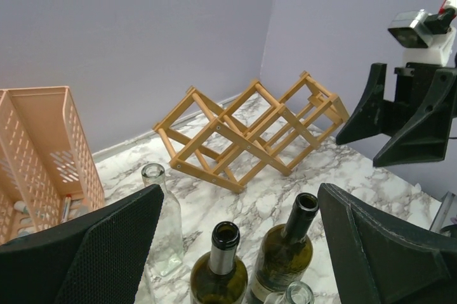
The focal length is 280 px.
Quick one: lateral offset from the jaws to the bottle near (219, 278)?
left: 0.031 m
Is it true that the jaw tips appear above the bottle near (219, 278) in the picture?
yes
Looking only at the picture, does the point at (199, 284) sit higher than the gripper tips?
no
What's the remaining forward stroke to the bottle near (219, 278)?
~0.013 m
